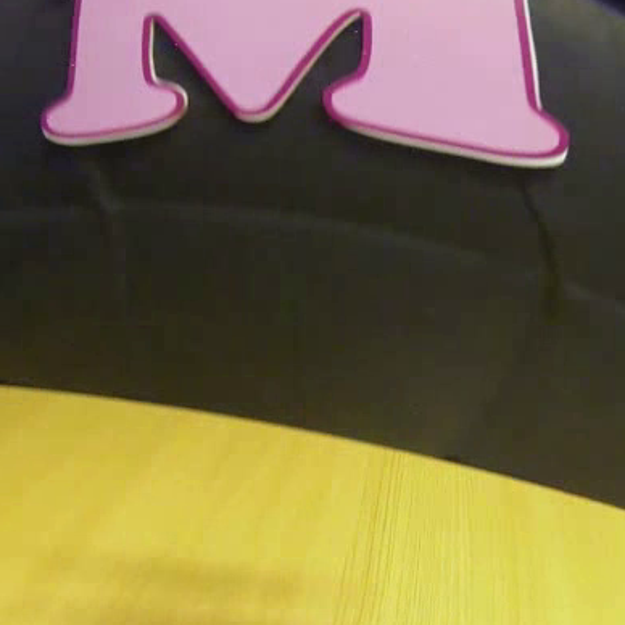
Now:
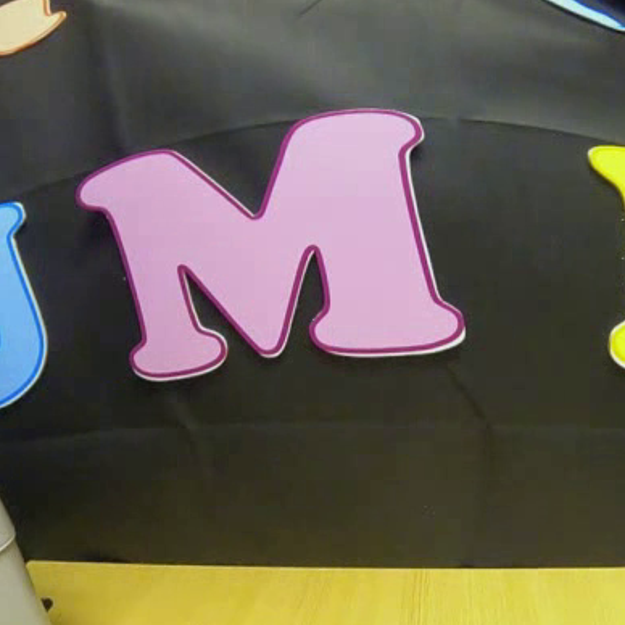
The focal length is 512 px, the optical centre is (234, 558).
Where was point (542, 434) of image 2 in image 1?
[618, 319]
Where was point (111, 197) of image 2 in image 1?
out of view
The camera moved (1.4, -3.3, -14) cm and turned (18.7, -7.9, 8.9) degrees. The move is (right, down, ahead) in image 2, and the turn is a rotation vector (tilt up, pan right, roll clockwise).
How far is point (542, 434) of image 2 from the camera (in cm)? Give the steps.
Same point in image 1: (618, 319)
Lens distortion: too large to triangulate
Depth by eye ~ 46.6 cm
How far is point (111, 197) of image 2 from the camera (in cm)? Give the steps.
Same point in image 1: out of view, so can't triangulate
Depth by eye ~ 40.7 cm
